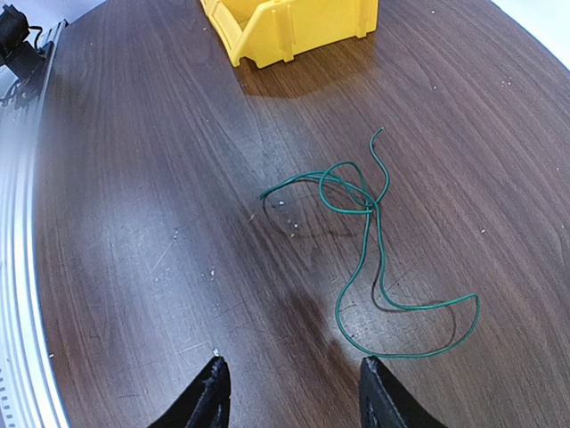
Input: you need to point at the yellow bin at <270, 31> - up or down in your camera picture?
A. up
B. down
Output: A.
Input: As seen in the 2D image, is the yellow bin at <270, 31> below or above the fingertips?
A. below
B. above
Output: B.
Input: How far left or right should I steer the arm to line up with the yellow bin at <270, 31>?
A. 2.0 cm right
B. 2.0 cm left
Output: B.
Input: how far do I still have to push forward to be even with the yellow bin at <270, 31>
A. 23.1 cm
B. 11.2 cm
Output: A.
